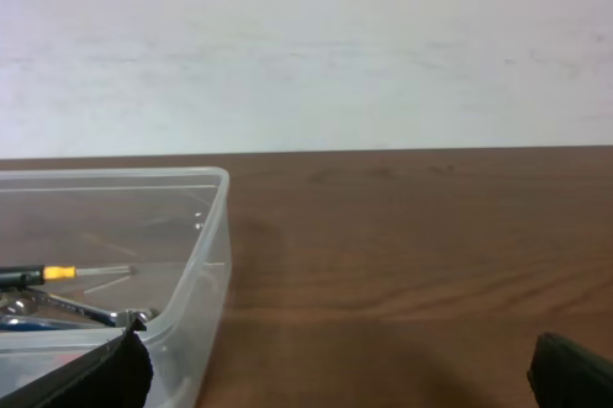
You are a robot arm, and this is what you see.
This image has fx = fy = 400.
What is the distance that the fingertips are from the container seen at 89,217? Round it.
Close to 34 cm.

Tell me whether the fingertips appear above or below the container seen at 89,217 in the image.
The fingertips appear below the container seen at 89,217 in the image.

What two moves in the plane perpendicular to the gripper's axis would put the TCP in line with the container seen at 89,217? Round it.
You'd move 22 cm left and 7 cm down.

